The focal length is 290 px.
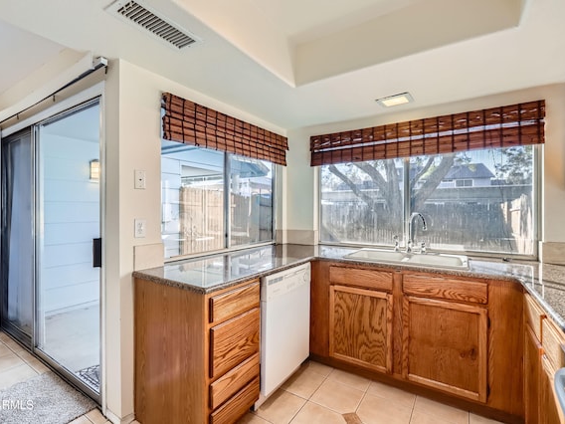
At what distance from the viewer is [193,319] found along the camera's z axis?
4.84 ft

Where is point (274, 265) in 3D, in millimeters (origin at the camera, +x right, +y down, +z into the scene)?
(-58, 362, 1970)

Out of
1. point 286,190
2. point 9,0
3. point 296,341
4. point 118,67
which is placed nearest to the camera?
point 9,0

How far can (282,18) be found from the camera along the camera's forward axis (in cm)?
173

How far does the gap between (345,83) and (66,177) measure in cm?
318

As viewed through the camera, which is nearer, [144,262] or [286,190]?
[144,262]

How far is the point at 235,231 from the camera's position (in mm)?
2694

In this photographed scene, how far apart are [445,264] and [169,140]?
87.0 inches

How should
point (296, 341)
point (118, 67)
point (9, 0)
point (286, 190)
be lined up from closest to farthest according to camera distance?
point (9, 0) < point (118, 67) < point (296, 341) < point (286, 190)

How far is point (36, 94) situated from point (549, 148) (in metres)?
3.61

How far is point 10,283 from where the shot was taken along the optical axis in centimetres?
287

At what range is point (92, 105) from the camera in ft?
6.21

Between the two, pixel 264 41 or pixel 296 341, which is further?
pixel 296 341

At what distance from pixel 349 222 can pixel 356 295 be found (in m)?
0.90

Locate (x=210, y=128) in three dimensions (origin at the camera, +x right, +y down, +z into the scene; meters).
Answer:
(-0.55, -0.63, 2.21)

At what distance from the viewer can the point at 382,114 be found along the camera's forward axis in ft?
8.52

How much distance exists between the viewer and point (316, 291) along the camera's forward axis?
7.77 feet

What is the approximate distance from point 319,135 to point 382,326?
184 cm

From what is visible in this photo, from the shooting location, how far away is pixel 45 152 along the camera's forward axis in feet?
8.24

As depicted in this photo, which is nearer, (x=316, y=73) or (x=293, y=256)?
(x=316, y=73)

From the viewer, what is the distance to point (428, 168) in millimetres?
2550

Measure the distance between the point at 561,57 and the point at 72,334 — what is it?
4.28m

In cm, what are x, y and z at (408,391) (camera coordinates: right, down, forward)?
(88, 126, 204)
